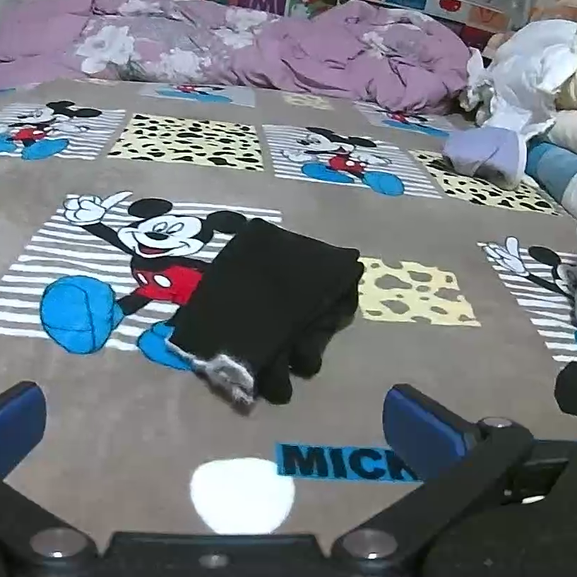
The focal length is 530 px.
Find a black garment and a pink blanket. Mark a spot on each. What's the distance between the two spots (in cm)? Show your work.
Black garment: pixel (265, 310), depth ≈ 41.4 cm
Pink blanket: pixel (395, 58), depth ≈ 145.9 cm
Gap across the image ≈ 84.6 cm
Depth gap = 145.9 - 41.4 = 104.5 cm
Straight-line distance = sqrt(gap across the image^2 + depth gap^2) = sqrt(84.6^2 + 104.5^2) = 134.5 cm
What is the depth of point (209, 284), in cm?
44.4
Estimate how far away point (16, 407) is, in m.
0.115
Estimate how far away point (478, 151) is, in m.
0.945
